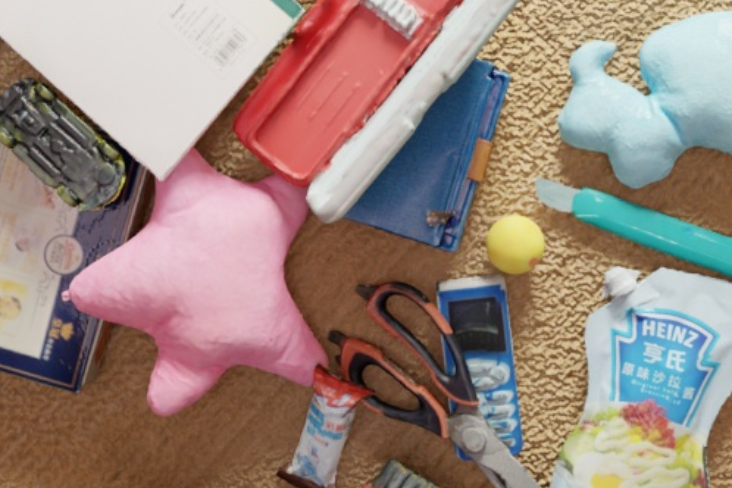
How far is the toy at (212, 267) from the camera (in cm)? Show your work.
Opposite edges: (192, 150), (192, 403)
Real span parallel to the image plane ~ 17.2 cm
Span in pixels = 403 - 150 = 253 px
Focal length ~ 1350 px
Depth = focal length * real span / span in pixels = 1350 * 17.2 / 253 = 91.8 cm
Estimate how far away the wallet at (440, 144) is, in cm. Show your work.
Opposite edges: (479, 59), (414, 240)
Real span parallel to the image plane ~ 13.3 cm
Span in pixels = sqrt((479 - 414)**2 + (240 - 59)**2) = 192 px
Depth = focal length * real span / span in pixels = 1350 * 13.3 / 192 = 93.5 cm
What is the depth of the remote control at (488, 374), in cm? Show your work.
Opposite edges: (490, 276), (513, 455)
Real span parallel to the image plane ~ 12.5 cm
Span in pixels = sqrt((513 - 490)**2 + (455 - 276)**2) = 180 px
Depth = focal length * real span / span in pixels = 1350 * 12.5 / 180 = 93.8 cm
